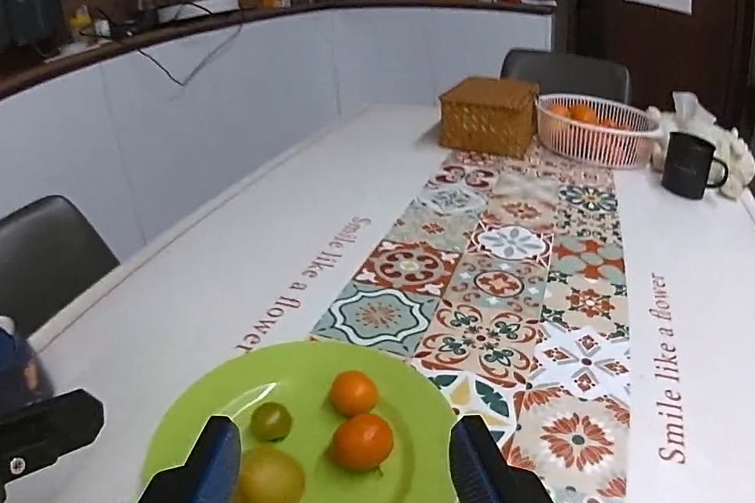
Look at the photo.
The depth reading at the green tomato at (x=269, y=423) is 33.0 centimeters.
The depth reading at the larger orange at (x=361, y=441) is 29.9 centimeters.
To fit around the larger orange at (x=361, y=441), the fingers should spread 3.7 centimeters.
